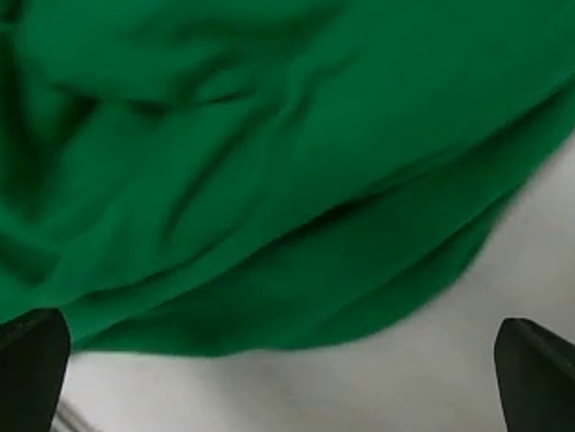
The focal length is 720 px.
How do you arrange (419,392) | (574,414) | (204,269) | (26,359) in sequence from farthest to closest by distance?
(419,392)
(204,269)
(26,359)
(574,414)

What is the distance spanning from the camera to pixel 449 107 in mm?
131

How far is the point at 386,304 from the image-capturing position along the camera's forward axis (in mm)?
181

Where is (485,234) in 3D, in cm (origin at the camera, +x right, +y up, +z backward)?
(4.7, -0.4, -16.9)

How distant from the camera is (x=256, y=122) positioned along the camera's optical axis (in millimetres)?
147

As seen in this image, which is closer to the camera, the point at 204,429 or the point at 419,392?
the point at 419,392

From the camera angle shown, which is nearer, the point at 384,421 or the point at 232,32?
the point at 232,32

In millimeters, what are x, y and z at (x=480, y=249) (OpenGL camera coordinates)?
(46, -8, -171)

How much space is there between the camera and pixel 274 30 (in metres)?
0.143

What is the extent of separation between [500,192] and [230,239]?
6.1 centimetres

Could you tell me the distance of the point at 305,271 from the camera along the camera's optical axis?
0.579 ft

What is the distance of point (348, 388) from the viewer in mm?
197

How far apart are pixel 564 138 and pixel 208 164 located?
3.05 inches

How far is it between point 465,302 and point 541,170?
3.7cm

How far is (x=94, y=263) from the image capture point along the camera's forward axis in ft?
0.519

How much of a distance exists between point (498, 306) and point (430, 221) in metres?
0.030

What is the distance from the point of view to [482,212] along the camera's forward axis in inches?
6.40

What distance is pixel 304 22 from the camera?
14.2 centimetres

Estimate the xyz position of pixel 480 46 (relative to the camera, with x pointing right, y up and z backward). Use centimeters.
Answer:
(3.4, 3.0, -12.9)

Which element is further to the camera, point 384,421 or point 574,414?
point 384,421

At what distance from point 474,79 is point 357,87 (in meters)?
0.021

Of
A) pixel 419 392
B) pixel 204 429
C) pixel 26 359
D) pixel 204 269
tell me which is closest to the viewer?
pixel 26 359

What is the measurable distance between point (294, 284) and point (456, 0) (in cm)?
7.9
